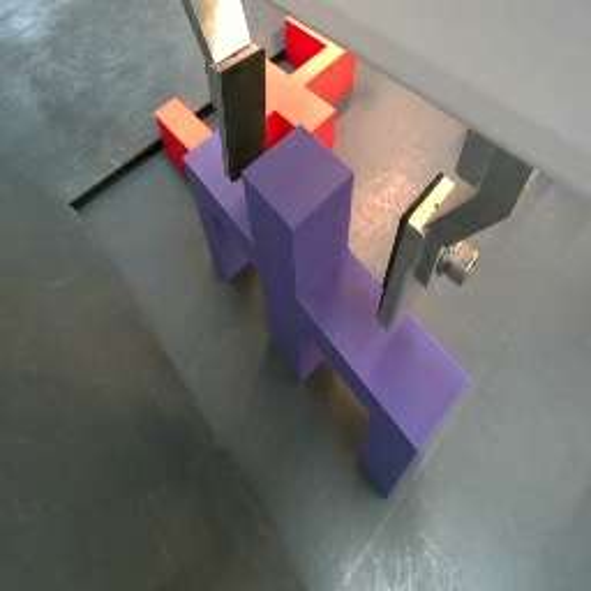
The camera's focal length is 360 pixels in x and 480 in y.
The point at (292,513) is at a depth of 17.9 cm.
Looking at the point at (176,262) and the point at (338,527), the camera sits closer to the point at (338,527).
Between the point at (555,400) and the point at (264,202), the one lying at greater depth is the point at (555,400).
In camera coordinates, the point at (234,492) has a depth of 16.9 cm.
